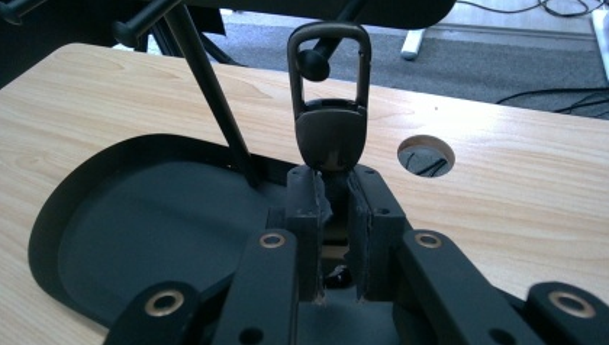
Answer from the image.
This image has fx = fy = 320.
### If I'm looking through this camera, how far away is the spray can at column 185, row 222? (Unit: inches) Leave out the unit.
not found

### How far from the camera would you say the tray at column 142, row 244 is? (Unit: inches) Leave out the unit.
10.2

